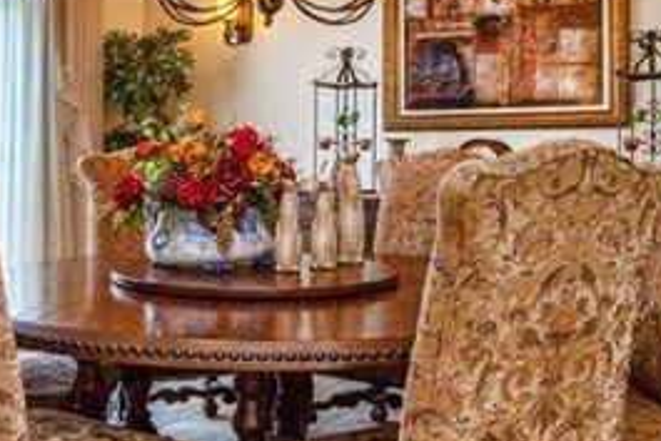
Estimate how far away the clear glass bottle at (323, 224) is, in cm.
261.7
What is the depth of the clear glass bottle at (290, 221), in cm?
245.3
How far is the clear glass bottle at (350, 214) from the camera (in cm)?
265.2
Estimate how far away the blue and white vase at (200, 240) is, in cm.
254.3
